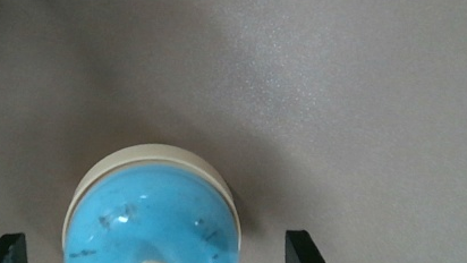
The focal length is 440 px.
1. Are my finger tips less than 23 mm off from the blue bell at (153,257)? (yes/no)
No
